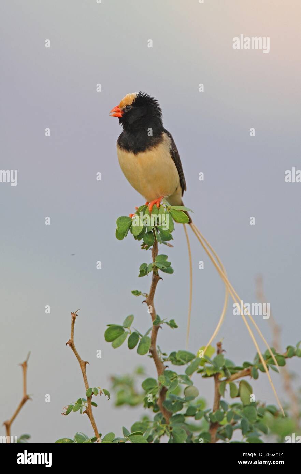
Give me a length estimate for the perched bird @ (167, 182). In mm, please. That's around 278 millimetres.
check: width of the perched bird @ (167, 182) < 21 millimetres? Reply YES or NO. NO
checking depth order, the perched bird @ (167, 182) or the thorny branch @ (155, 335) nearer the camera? The thorny branch is in front.
